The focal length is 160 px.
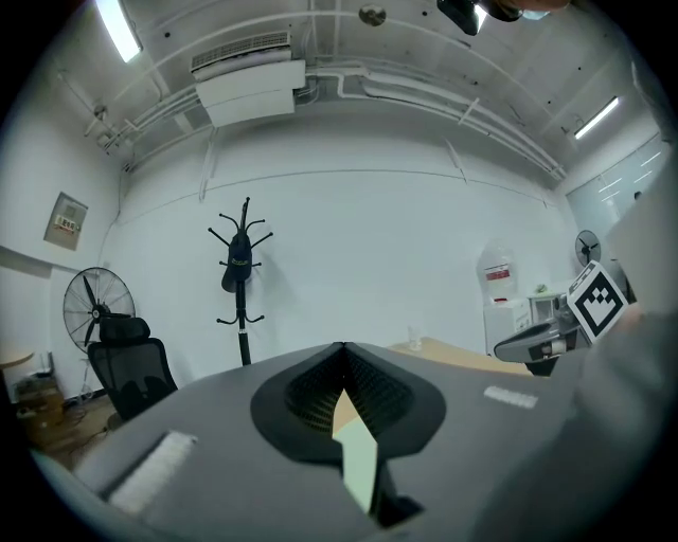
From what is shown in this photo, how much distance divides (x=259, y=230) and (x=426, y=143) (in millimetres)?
1929

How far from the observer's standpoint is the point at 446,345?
74.9 centimetres

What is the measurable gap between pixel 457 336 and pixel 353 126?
2.170 m

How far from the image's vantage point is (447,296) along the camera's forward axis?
1054mm

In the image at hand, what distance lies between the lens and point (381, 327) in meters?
0.973

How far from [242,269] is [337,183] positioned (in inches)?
36.25

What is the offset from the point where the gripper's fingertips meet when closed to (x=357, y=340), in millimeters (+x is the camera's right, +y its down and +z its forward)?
(90, 399, 835)

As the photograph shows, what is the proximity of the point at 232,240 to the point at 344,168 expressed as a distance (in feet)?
3.339

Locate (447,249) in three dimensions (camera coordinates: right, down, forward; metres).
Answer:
(0.838, -0.150, 1.132)

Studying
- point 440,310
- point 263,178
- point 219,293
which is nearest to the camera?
point 219,293

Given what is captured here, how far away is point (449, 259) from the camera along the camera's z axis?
1114mm

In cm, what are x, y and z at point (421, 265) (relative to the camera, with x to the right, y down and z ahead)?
(57.0, -2.1, 108.2)

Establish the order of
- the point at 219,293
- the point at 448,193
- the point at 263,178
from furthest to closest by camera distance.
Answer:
the point at 448,193 > the point at 263,178 > the point at 219,293

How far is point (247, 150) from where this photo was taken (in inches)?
46.93

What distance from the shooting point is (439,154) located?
54.04 inches

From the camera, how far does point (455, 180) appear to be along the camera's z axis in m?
1.304

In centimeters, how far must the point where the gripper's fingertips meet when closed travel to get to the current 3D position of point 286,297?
93.3

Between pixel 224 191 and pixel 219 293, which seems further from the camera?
pixel 224 191

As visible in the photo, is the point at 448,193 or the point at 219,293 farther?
the point at 448,193

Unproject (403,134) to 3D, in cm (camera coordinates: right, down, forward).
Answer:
(66.8, -146.0, 138.5)

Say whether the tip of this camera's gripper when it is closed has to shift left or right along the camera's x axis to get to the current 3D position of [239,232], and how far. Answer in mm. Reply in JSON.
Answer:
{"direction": "left", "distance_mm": 565}

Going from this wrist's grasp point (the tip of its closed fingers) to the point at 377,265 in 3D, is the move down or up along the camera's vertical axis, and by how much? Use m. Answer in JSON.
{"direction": "up", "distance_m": 0.073}

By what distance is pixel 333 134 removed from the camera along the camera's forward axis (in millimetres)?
1297

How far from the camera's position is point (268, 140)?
48.67 inches

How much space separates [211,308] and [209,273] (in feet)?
0.809

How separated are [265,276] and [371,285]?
2.263ft

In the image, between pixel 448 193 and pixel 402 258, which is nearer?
pixel 402 258
